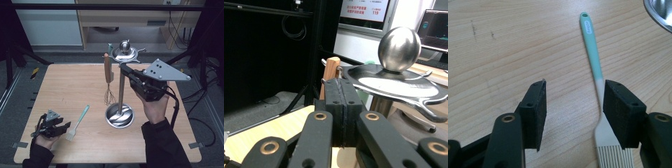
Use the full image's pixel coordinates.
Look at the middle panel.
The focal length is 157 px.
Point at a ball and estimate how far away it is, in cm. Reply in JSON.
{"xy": [398, 49], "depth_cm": 11.8}
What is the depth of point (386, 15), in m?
1.306
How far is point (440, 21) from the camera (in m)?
1.387
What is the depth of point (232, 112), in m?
1.502
